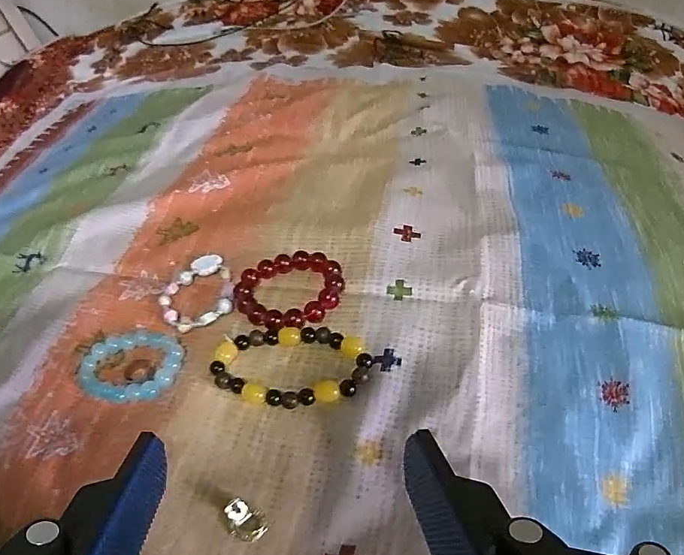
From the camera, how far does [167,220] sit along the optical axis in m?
0.39

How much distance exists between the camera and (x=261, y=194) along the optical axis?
1.323 feet

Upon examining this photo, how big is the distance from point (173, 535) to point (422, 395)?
0.15 metres

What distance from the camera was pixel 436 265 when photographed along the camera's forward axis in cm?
31.6

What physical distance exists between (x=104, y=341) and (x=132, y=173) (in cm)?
24.8

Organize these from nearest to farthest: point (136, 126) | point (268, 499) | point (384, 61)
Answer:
point (268, 499) < point (136, 126) < point (384, 61)

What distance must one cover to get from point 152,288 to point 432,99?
1.295 feet

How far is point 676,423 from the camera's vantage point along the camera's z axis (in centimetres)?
21.8

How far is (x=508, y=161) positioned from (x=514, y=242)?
0.422 ft

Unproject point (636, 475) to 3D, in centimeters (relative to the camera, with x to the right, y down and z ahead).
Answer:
(16.7, 10.1, 20.1)

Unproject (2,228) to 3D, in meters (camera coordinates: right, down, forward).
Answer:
(-0.375, -0.067, 0.415)

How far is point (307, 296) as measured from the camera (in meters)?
0.31

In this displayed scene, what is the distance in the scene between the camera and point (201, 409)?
0.25 metres

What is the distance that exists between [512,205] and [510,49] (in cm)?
46.1

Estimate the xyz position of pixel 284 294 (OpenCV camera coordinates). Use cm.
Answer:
(-3.9, 1.1, 31.1)

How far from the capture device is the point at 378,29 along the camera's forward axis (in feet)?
2.37

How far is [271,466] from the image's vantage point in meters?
0.22

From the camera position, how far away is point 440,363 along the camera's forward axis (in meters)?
0.26

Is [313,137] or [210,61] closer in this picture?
[313,137]

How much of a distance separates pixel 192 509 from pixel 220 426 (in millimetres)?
51

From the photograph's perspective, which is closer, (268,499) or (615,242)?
(268,499)

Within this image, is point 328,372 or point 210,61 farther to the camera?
point 210,61

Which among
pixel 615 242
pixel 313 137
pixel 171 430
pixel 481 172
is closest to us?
pixel 171 430
